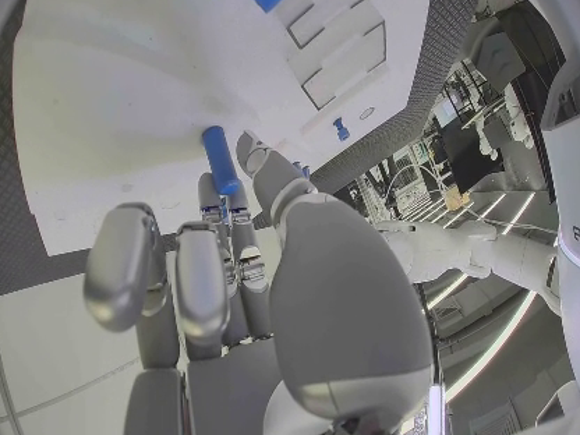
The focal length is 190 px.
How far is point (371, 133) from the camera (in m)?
0.325
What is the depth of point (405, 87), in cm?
20.4
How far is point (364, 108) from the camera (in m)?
0.210
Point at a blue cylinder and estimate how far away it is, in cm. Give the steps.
Position in the image: (226, 181)
Opposite edges: (209, 127), (230, 194)
Size in pixels = sqrt((230 - 209)^2 + (194 - 127)^2) = 70 px
Real size ≈ 4.4 cm
Distance from the camera = focal length * real size / size in pixels = 190 * 4.4 / 70 = 11.9 cm
